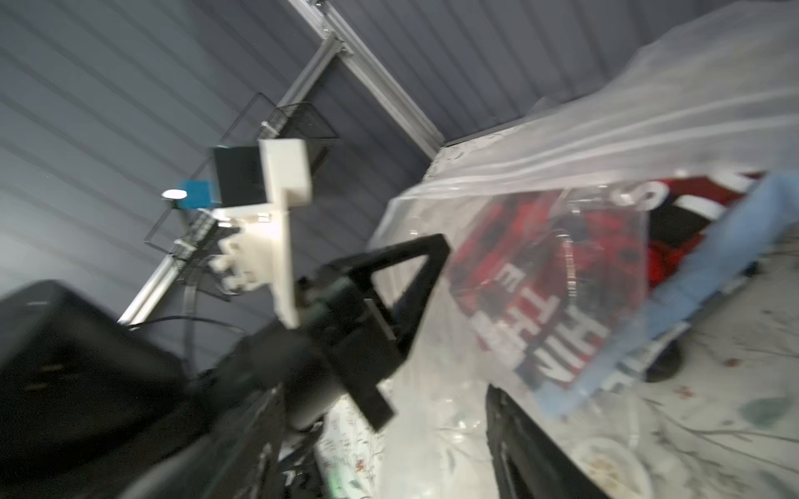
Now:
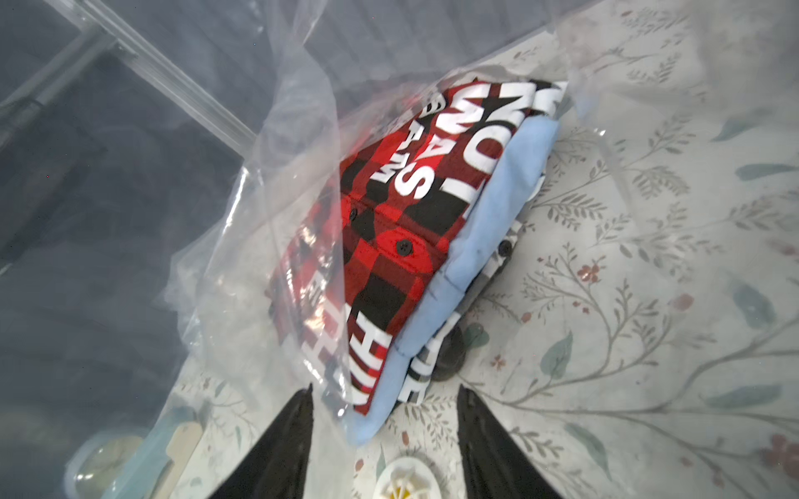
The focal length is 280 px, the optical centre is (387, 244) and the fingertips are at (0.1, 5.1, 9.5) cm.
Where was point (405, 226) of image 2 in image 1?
[629, 237]
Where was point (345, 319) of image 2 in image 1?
[552, 308]
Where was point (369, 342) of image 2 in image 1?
[583, 331]
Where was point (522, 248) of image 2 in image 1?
[746, 295]
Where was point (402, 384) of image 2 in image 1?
[607, 375]
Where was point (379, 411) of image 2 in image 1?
[580, 391]
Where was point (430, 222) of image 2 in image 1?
[658, 235]
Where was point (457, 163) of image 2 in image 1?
[700, 182]
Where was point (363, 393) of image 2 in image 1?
[569, 372]
